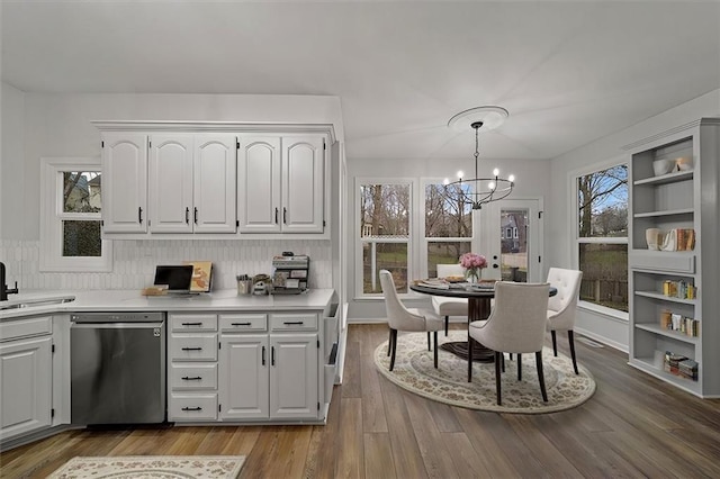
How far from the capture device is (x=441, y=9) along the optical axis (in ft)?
6.79

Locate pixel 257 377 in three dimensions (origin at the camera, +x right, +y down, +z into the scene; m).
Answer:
(-0.75, 1.00, 2.48)

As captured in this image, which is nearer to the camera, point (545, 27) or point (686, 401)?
point (545, 27)

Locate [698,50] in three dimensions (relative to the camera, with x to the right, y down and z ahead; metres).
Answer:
(2.47, -1.39, 2.50)

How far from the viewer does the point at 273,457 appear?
2152 mm

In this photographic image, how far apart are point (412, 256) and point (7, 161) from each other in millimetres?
4813

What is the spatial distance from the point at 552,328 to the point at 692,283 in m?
1.29

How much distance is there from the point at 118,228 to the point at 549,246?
5850 millimetres

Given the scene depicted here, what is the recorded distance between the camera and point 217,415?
8.13 feet

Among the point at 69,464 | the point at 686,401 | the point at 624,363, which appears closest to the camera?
the point at 69,464

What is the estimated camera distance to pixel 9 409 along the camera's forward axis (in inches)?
89.0

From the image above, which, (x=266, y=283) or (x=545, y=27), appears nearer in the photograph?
(x=545, y=27)

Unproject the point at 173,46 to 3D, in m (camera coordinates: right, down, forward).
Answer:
(-1.34, -1.39, 2.46)

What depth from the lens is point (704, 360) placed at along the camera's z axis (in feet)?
9.75

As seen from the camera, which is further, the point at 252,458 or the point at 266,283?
the point at 266,283

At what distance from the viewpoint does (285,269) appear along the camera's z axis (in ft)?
9.96

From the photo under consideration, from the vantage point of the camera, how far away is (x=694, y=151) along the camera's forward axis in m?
3.08

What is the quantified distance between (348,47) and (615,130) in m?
3.73

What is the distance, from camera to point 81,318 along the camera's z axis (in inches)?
96.6

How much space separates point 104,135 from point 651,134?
5508 mm

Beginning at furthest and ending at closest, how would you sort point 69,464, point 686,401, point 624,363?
point 624,363 > point 686,401 > point 69,464

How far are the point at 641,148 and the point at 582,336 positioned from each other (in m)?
2.61

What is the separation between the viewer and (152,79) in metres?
2.94
